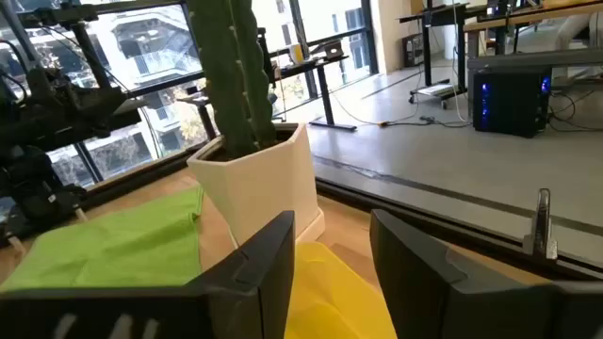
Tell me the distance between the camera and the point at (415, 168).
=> 219 centimetres
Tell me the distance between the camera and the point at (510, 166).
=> 195 centimetres
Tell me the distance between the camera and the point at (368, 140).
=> 278 centimetres
